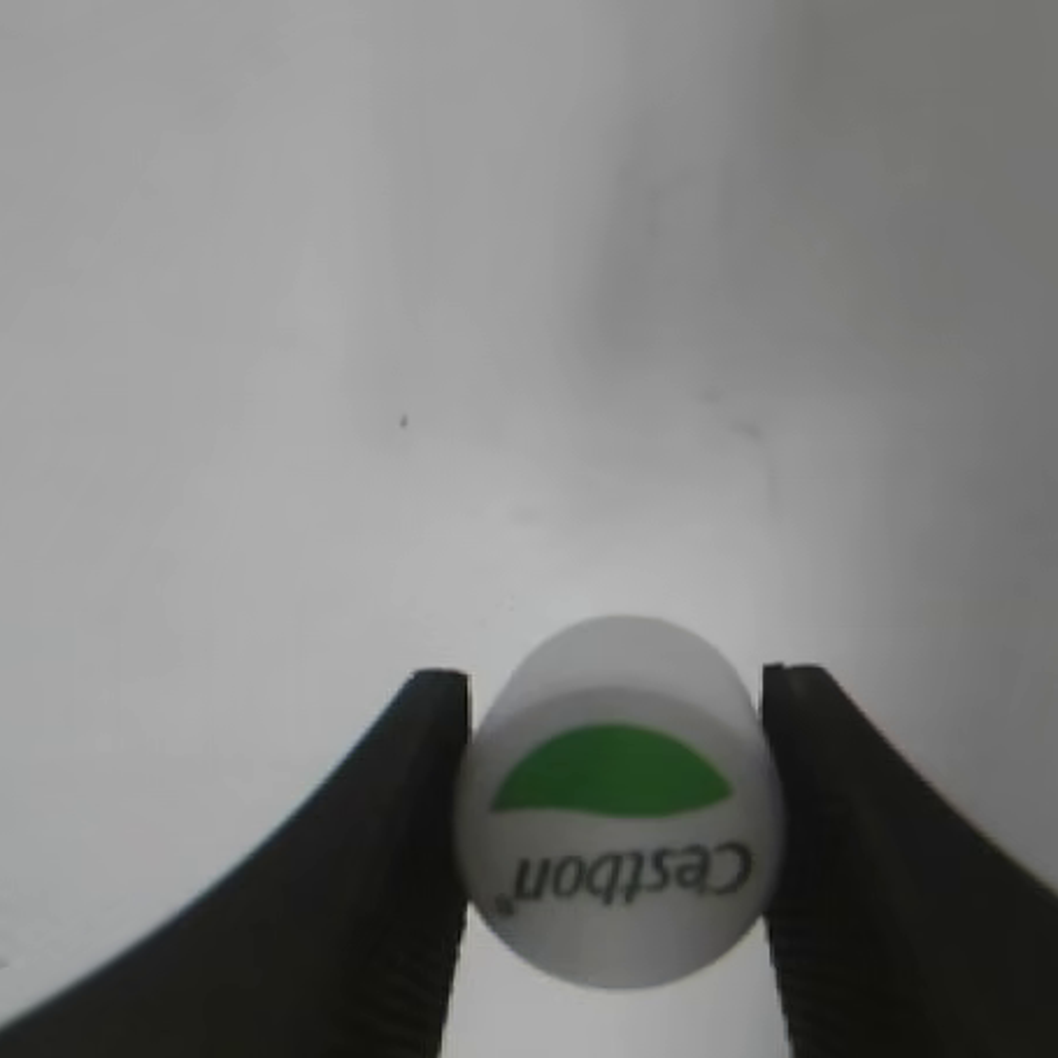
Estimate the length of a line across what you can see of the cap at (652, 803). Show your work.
Actual size ≈ 2.9 cm
Edges: (456, 803), (780, 803)
Size in the image = 780 − 456 = 324 px
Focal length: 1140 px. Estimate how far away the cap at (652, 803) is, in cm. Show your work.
Depth = focal length × actual size ÷ size in the image = 1140 × 2.9 ÷ 324 = 10.2 cm
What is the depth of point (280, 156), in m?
0.186
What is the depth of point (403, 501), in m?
0.198
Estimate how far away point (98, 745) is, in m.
0.216
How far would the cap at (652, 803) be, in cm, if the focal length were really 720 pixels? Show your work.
Depth = focal length × actual size ÷ size in the image = 720 × 2.9 ÷ 324 = 6.4 cm
